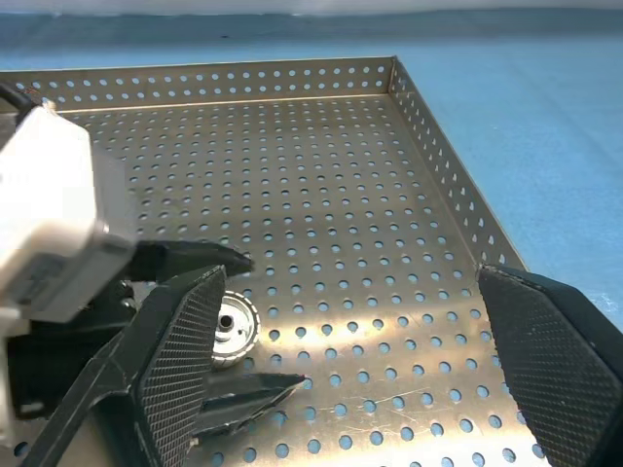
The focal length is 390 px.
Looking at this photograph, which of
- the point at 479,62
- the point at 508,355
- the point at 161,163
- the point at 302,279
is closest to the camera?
the point at 508,355

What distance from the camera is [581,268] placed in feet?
0.84

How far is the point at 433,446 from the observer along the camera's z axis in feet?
0.60

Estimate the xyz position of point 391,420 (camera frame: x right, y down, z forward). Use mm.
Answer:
(42, 92, 189)

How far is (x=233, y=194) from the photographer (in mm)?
289

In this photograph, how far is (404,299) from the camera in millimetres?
231

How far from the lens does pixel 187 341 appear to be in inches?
2.97

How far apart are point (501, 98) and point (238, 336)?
1.183ft

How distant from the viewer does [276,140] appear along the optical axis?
336 millimetres

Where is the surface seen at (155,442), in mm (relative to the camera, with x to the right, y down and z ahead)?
(-25, 34, 63)

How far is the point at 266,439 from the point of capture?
0.18m

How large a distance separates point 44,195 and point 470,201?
23.9 centimetres

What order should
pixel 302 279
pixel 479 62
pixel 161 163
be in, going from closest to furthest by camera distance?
pixel 302 279
pixel 161 163
pixel 479 62

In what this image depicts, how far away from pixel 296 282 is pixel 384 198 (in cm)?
10.4

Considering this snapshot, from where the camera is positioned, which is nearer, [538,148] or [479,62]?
[538,148]

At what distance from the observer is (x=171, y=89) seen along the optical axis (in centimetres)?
36.2

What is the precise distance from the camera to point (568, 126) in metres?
0.36

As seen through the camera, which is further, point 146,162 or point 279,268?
point 146,162

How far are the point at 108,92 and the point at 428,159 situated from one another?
0.965ft

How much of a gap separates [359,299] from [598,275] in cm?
16.3

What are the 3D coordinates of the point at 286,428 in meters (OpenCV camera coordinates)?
(-0.009, 0.094, 0.185)

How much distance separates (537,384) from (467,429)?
0.435 ft

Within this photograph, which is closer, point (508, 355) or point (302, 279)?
point (508, 355)
